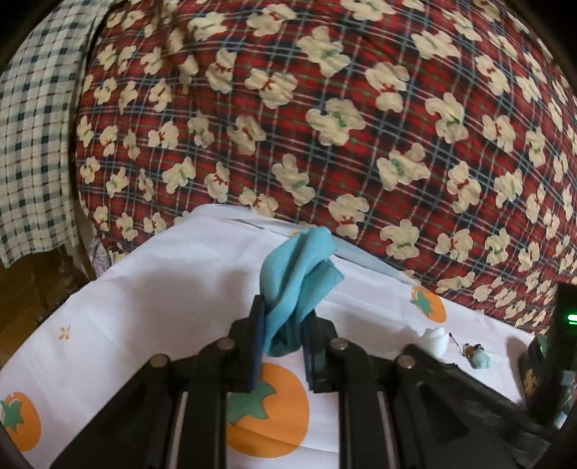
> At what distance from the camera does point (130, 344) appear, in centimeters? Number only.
14.0
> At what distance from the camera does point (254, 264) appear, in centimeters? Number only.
28.7
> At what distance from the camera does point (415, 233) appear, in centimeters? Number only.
29.5
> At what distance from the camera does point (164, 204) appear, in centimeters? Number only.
42.8
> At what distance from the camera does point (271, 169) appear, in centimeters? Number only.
32.9
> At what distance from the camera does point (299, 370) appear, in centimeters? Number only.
17.5
